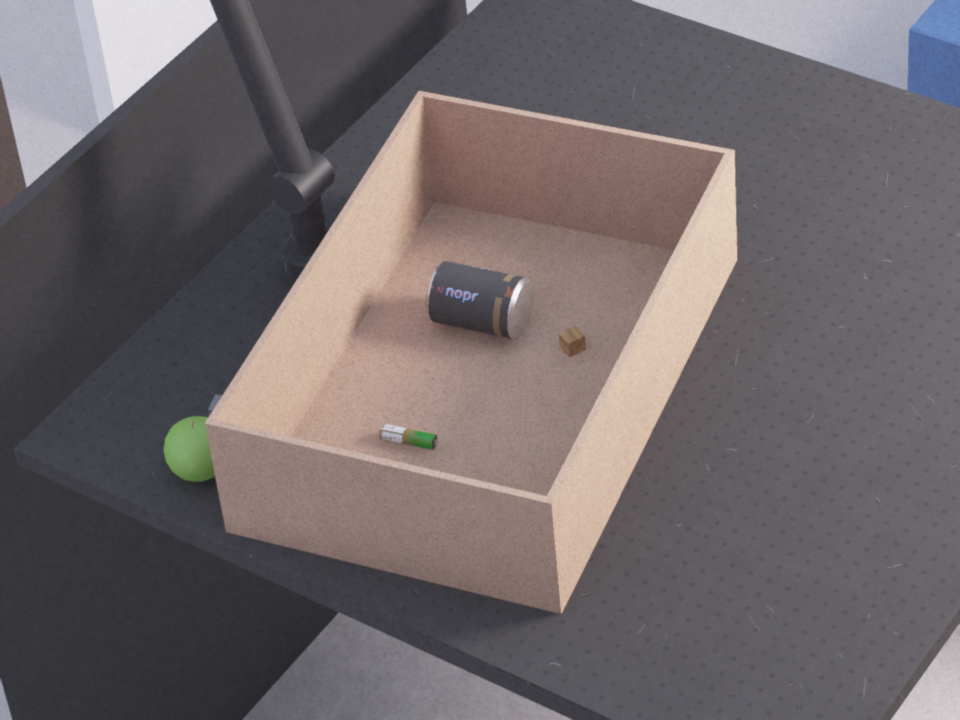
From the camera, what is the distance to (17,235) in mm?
3516

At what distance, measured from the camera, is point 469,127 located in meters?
3.616

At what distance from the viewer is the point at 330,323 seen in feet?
11.422

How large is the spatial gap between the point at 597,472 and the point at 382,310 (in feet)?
1.529

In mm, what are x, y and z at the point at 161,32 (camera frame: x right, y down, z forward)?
(-570, -586, 5358)

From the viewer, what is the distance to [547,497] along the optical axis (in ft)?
10.180

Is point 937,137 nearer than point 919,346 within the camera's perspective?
No

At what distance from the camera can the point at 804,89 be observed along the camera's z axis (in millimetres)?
3836

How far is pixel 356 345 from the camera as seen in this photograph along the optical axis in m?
3.543

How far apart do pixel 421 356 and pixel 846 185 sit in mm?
587

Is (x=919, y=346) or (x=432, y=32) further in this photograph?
(x=432, y=32)

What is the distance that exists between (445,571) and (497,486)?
162 mm

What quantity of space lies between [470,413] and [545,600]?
31.8 centimetres

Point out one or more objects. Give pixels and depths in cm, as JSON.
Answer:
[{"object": "battery", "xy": [408, 436], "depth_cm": 340.1}]

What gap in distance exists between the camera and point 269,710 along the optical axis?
4.383 m

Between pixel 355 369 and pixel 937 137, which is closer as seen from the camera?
pixel 355 369

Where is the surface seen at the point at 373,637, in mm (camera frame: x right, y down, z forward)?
(-159, 414, 4471)

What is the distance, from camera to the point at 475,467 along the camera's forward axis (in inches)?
133.04
